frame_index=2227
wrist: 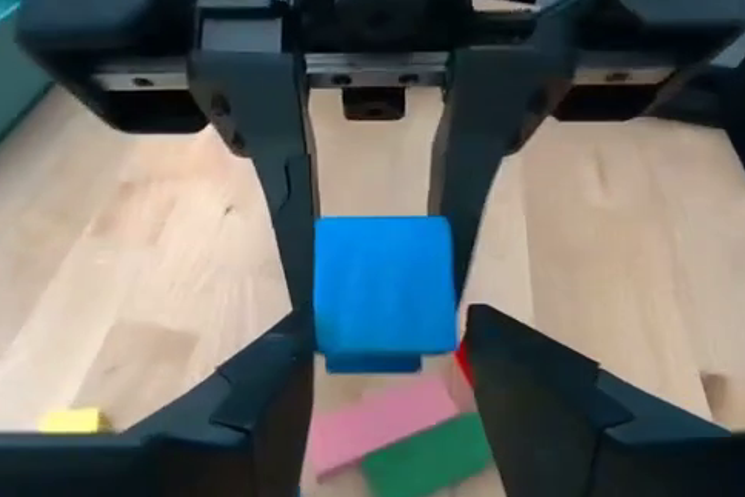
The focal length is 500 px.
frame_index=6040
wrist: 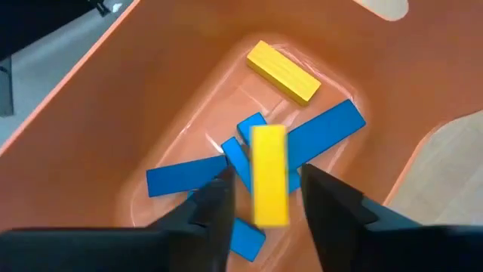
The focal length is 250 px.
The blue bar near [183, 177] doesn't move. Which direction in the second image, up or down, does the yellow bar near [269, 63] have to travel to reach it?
Down.
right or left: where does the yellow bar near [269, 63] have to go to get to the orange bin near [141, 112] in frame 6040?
Left.
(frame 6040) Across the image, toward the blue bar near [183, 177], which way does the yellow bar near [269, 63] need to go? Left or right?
Left.
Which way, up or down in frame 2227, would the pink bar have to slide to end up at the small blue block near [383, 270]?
Up.
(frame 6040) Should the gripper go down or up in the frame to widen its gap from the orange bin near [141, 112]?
Down.
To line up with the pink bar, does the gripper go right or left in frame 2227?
Right.
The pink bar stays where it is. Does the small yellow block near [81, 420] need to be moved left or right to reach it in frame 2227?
Right.
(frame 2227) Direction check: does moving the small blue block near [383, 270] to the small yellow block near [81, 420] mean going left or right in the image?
Left.
